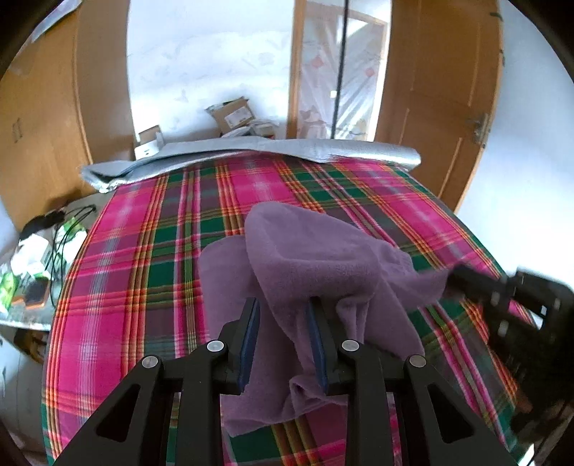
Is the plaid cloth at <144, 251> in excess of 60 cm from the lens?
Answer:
No
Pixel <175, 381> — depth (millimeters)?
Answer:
Approx. 62 mm
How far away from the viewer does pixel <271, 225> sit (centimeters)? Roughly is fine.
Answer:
Approx. 20 cm
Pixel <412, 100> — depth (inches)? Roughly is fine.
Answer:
Approx. 42 in
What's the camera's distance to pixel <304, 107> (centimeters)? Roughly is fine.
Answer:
Approx. 140 cm
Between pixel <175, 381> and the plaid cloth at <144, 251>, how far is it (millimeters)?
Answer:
Approx. 271 mm
